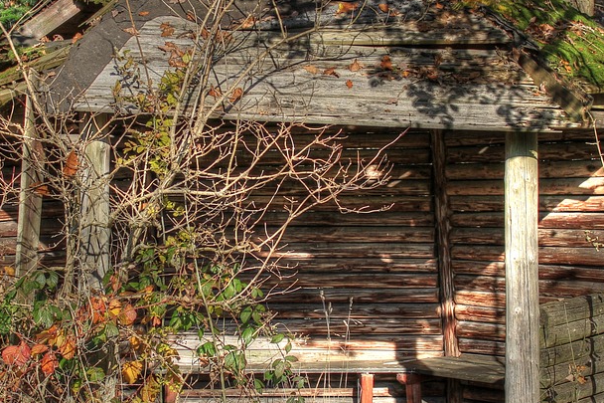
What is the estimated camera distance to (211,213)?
638 centimetres

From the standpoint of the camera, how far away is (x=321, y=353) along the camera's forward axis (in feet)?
30.6

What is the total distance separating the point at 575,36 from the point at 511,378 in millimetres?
3005

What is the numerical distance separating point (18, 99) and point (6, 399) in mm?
2527

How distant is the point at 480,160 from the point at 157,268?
408 cm

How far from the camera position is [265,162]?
361 inches

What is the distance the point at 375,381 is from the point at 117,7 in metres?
4.55

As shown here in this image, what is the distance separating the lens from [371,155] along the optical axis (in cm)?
922

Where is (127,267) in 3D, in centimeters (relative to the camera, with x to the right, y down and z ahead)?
(-112, 42, 601)

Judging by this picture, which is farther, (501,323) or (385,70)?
(501,323)

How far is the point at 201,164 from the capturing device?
737 cm

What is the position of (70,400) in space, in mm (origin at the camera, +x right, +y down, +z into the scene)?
(-1419, 1214, 5689)

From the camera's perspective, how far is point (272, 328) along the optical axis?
6346 mm

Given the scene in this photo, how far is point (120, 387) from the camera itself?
5900 millimetres

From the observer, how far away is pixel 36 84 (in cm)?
645

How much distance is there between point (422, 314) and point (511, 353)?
2851mm

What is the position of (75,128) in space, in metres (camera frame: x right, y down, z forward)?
(-1.55, -0.50, 6.36)

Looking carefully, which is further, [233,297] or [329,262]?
[329,262]

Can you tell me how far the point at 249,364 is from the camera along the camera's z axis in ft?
28.0

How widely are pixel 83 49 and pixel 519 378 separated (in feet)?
12.1

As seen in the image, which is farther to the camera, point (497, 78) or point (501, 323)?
point (501, 323)
